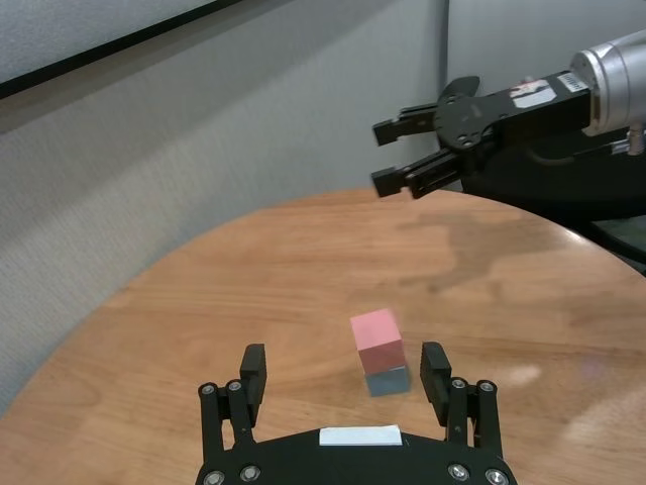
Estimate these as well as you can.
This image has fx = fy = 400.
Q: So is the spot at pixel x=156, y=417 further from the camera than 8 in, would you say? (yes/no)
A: Yes.
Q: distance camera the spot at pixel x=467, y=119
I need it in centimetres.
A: 28.2 cm.
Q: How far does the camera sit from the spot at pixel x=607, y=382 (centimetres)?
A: 26.3 cm.
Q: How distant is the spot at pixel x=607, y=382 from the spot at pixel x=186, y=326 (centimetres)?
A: 36.4 cm.
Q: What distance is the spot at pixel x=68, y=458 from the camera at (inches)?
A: 12.8 in.
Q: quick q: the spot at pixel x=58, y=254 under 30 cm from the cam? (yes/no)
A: No.
